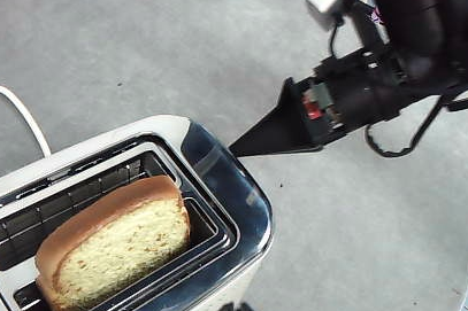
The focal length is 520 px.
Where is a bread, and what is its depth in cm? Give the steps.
Position in the image: (136, 228)
Edge pixels: (39, 287), (182, 200)
Apparent size = √((182 - 39)² + (287 - 200)²) = 167 px
True size ≈ 10.9 cm
Distance = focal length × true size / apparent size = 520 × 10.9 / 167 = 33.9 cm
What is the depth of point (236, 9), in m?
0.795
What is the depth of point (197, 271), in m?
0.366
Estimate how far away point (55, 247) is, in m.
0.329
